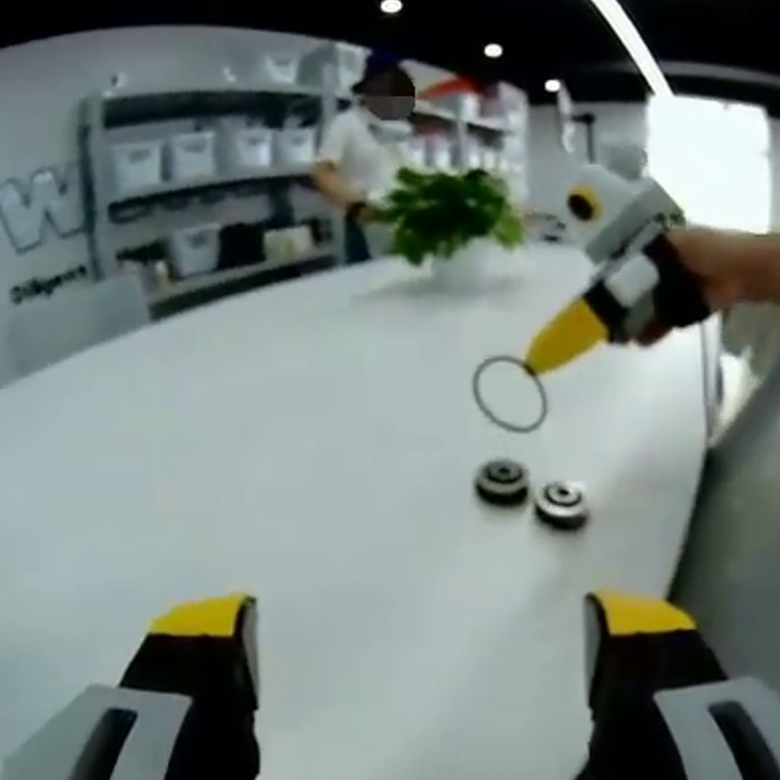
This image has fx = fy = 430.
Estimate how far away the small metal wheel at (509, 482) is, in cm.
33.1
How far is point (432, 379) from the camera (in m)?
0.531
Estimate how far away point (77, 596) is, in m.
0.223
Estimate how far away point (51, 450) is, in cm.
41.5
